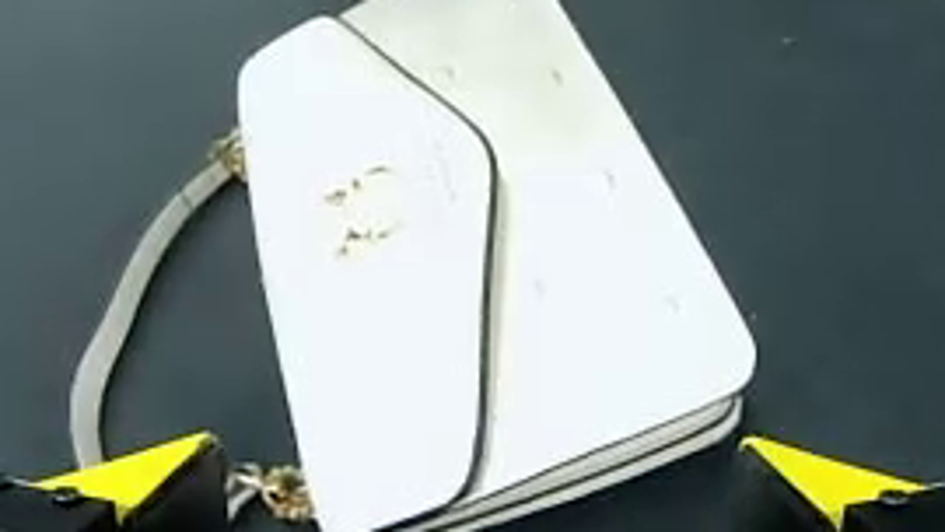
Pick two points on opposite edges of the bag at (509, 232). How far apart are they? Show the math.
True span ≈ 13.4 cm
Edge pixels: (271, 327), (658, 173)
Span in the image = √((658 − 271)² + (327 − 173)²) = 417 px
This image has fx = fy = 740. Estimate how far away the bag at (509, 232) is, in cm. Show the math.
Distance = focal length × true span ÷ span in the image = 740 × 13.4 ÷ 417 = 23.8 cm
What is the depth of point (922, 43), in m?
0.301
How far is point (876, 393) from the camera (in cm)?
22.8
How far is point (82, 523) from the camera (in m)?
0.071
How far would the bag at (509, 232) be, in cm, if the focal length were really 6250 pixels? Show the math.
Distance = focal length × true span ÷ span in the image = 6250 × 13.4 ÷ 417 = 200.8 cm
